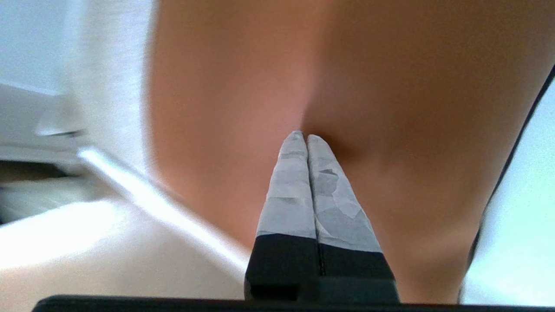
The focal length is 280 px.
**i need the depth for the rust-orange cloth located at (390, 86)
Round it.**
About 0.13 m from the camera.

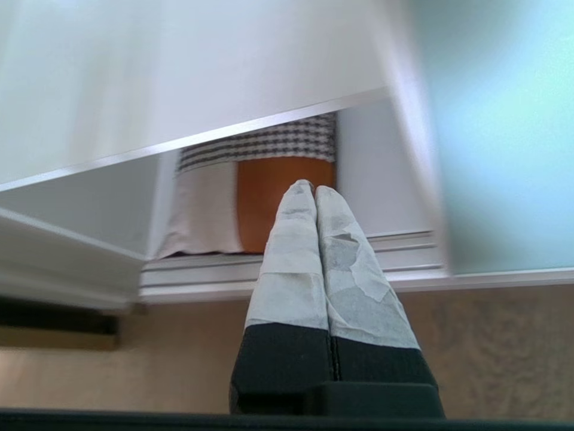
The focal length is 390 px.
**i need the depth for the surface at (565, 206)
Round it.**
About 0.41 m from the camera.

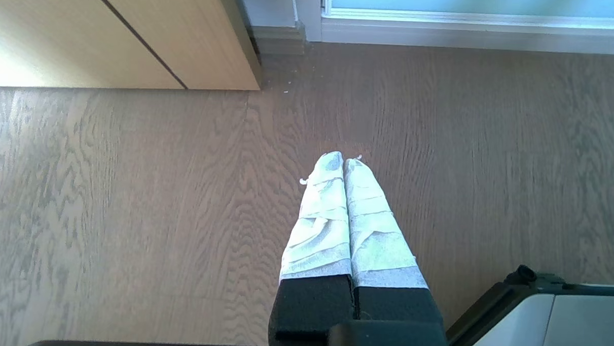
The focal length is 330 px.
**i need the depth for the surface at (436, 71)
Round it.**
About 0.69 m from the camera.

